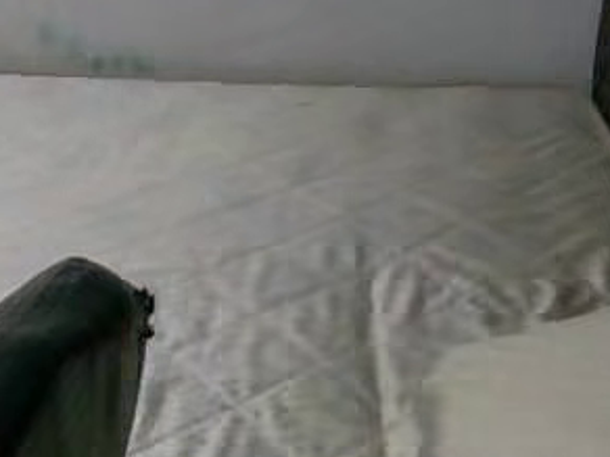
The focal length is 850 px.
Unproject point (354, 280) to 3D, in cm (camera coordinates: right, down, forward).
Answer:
(4.9, 5.3, 83.5)

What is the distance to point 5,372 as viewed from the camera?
2.82 inches

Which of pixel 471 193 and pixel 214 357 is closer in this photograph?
pixel 214 357

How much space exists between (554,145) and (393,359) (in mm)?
465

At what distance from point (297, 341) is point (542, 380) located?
296 mm

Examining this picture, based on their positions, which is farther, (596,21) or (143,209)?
(596,21)

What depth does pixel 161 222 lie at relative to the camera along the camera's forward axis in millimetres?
939

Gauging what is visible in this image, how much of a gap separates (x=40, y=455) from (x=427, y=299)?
2.453 feet

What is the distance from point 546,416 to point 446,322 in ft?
1.01

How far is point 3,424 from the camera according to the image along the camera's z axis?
66 millimetres

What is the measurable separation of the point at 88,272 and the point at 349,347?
26.07 inches

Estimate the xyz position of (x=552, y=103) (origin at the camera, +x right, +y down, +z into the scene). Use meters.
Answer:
(0.347, -0.173, 1.180)

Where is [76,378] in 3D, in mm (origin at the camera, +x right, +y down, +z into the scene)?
(-21, 14, 78)

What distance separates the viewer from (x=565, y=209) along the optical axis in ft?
3.05

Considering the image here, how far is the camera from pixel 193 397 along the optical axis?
2.280 ft

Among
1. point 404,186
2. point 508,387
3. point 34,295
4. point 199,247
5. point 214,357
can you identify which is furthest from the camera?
point 404,186

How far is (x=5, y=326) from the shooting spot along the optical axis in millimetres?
80

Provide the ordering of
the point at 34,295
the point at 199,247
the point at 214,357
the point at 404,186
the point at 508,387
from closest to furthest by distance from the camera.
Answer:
the point at 34,295, the point at 508,387, the point at 214,357, the point at 199,247, the point at 404,186

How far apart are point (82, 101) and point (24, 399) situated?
1226 mm

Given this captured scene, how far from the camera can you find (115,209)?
0.96 m

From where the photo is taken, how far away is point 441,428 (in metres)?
0.52

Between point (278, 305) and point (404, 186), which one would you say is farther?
point (404, 186)

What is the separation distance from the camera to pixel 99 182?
3.360 feet
